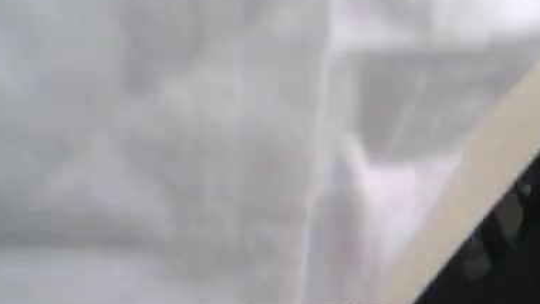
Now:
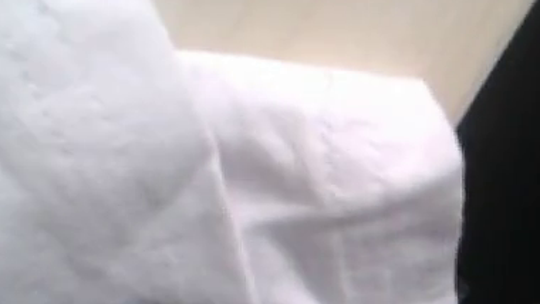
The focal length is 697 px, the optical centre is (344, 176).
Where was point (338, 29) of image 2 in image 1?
out of view
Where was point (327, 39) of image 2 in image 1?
out of view
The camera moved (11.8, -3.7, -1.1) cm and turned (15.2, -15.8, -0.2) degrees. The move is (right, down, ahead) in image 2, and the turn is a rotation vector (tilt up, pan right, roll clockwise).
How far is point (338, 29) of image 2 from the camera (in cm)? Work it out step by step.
In image 1: out of view, so can't triangulate
Estimated depth ≈ 11.9 cm
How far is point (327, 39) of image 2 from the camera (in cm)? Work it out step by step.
In image 1: out of view, so can't triangulate
Estimated depth ≈ 11.9 cm
